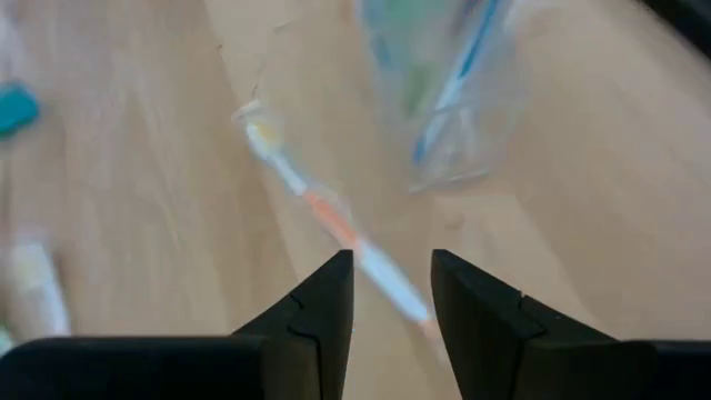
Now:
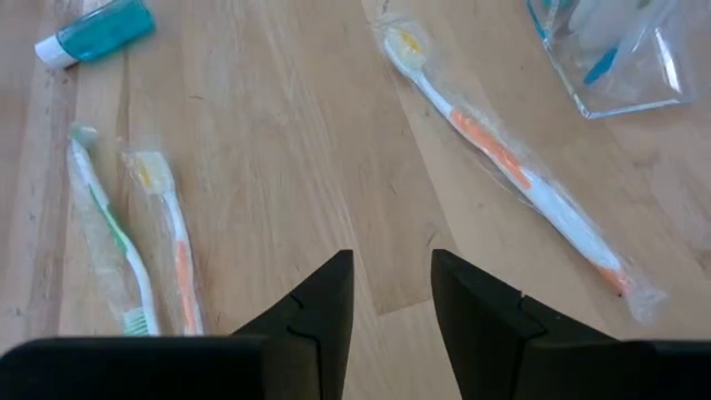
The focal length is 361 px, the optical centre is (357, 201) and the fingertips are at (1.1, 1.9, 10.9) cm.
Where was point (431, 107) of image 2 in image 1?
[288, 189]
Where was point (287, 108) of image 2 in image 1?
[165, 191]
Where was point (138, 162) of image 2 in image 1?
[11, 259]
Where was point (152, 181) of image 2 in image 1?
[28, 276]
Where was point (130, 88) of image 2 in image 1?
[10, 180]
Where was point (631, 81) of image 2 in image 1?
[446, 157]
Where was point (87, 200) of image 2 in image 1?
out of view
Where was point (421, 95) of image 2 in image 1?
[279, 178]
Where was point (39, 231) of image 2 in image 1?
out of view
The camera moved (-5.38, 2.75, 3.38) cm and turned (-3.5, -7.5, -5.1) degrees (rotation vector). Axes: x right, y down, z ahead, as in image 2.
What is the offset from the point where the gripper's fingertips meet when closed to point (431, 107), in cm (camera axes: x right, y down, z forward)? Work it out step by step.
In image 1: (288, 189)
Lens distortion: small
Corrected for the turn = (288, 189) rotated by (3.5, 7.5, 5.1) degrees = (338, 163)
Parallax in x = 338 - 431 = -93 px
Pixels from centre = 338 - 357 = -19 px
Depth = (focal length * move right - pixels from centre * move ahead) / parallax = (361 * (-5.38) - (-19) * 3.38) / (-93) = (-1942.18 - (-64.22)) / (-93) = -1877.96 / (-93) = 20.2 cm
Right of the camera = (x - centre x) * depth / focal length = (431 - 357) * 20.2 / 361 = 4.1 cm
Down from the camera = (y - centre y) * depth / focal length = (107 - 201) * 20.2 / 361 = -5.3 cm
Offset = (right, down, depth) - fingertips = (4.1, -5.3, 20.2) - (1.1, 1.9, 10.9) = (3.0, -7.2, 9.3) cm
Is that point where the fingertips would close? no
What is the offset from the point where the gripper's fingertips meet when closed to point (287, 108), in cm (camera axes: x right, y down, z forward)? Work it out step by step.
In image 1: (165, 191)
Lens distortion: small
Corrected for the turn = (165, 191) rotated by (3.5, 7.5, 5.1) degrees = (224, 156)
Parallax in x = 224 - 287 = -63 px
Pixels from centre = 224 - 357 = -133 px
Depth = (focal length * move right - pixels from centre * move ahead) / parallax = (361 * (-5.38) - (-133) * 3.38) / (-63) = (-1942.18 - (-449.54)) / (-63) = -1492.64 / (-63) = 23.7 cm
Right of the camera = (x - centre x) * depth / focal length = (287 - 357) * 23.7 / 361 = -4.6 cm
Down from the camera = (y - centre y) * depth / focal length = (108 - 201) * 23.7 / 361 = -6.1 cm
Offset = (right, down, depth) - fingertips = (-4.6, -6.1, 23.7) - (1.1, 1.9, 10.9) = (-5.7, -8.0, 12.8) cm
Is that point where the fingertips would close? no
